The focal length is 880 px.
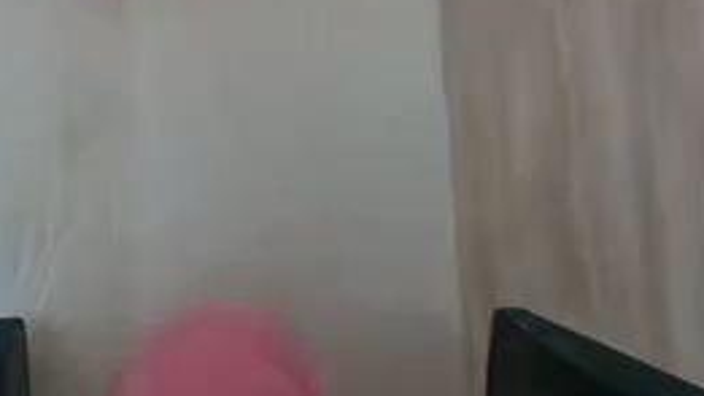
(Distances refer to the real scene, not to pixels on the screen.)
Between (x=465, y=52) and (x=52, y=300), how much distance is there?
66 mm

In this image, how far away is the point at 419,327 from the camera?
0.12 metres

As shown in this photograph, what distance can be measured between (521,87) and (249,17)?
1.53 inches

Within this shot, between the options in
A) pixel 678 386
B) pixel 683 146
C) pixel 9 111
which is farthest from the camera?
pixel 683 146

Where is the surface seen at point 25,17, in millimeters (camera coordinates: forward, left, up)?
(113, 44, 25)

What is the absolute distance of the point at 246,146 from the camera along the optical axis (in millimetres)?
118

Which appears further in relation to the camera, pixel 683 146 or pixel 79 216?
pixel 683 146

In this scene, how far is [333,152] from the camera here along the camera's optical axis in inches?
4.73

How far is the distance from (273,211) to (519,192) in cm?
3.4

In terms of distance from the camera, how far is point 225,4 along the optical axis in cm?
12.0

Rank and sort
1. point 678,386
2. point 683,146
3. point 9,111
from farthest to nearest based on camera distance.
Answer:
point 683,146
point 9,111
point 678,386

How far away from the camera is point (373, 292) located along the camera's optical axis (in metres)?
0.12

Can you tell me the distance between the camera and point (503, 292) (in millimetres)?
123

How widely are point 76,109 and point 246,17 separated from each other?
1.05 inches

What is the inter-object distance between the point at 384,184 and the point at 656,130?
0.04 metres

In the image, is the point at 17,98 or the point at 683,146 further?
the point at 683,146

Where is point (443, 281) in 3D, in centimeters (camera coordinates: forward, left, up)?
(12.1, -1.1, -1.1)

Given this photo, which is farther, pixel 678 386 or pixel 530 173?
pixel 530 173

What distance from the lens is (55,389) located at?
107 millimetres

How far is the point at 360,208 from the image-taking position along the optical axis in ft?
0.39

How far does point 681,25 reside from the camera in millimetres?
134

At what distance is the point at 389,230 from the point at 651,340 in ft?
0.12

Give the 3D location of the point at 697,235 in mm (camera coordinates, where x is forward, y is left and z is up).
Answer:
(130, -46, -5)
